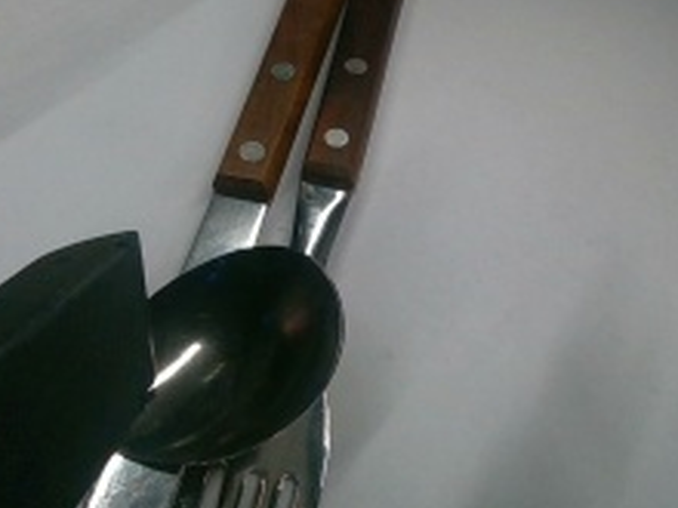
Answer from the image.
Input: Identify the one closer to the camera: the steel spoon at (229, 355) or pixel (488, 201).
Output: steel spoon at (229, 355)
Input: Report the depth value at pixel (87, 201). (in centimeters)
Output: 15.9
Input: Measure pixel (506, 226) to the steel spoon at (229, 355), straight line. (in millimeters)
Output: 76
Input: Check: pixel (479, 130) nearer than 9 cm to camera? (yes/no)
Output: No.
